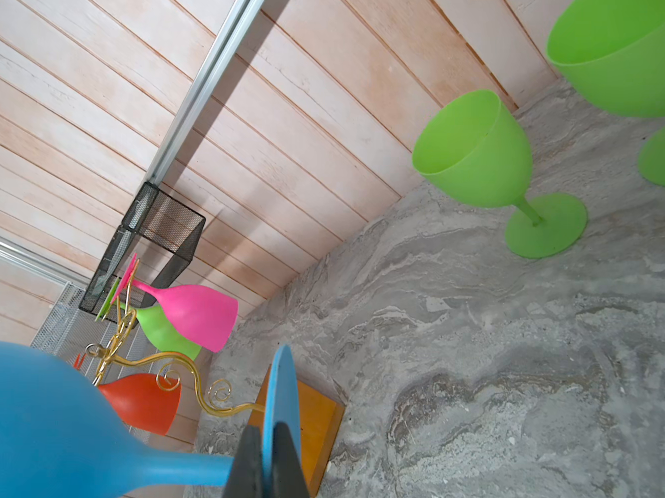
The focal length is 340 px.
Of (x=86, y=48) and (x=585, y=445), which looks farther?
(x=86, y=48)

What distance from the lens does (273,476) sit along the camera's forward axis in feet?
0.234

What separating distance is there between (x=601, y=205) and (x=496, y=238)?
0.095 metres

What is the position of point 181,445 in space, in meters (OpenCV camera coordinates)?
(-0.402, 0.491, 0.824)

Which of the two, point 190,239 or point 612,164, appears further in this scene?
point 190,239

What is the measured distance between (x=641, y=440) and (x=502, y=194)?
0.197 meters

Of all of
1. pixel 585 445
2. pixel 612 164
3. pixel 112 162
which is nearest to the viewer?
pixel 585 445

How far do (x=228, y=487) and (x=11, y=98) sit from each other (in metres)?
0.755

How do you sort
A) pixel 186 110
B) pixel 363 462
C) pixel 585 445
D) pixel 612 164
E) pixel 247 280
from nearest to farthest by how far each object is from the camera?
pixel 585 445
pixel 612 164
pixel 363 462
pixel 186 110
pixel 247 280

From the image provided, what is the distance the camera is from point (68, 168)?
23.29 inches

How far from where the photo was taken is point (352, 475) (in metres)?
0.440

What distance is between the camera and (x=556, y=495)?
1.013 feet

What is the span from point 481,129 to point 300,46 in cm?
27.6

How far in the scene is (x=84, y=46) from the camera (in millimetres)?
456

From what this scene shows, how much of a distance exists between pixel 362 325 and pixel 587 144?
1.113ft

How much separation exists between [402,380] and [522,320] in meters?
0.150

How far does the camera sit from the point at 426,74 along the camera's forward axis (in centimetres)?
51.7

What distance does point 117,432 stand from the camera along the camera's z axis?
0.305 feet

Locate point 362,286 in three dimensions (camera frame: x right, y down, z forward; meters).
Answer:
(0.044, 0.060, 0.595)

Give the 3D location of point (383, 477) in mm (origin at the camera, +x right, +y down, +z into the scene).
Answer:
(55, 251, 411)

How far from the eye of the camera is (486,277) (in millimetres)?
441

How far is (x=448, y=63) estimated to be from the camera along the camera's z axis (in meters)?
0.509

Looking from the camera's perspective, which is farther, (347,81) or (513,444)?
(347,81)
